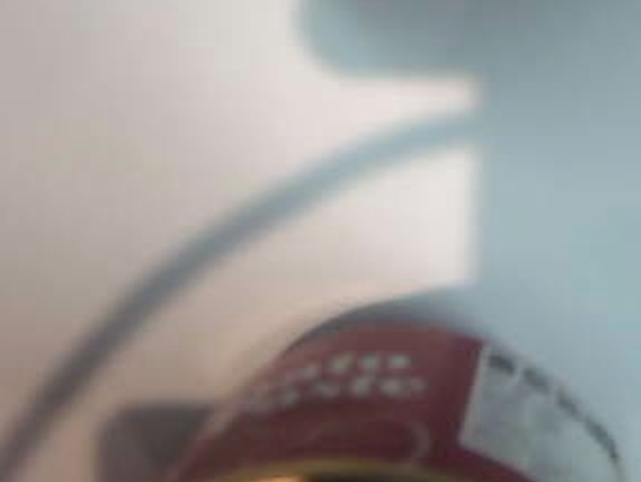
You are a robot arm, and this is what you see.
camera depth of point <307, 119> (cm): 11
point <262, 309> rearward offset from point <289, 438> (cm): 3
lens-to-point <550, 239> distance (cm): 11
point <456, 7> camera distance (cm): 10
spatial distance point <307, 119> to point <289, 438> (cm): 4
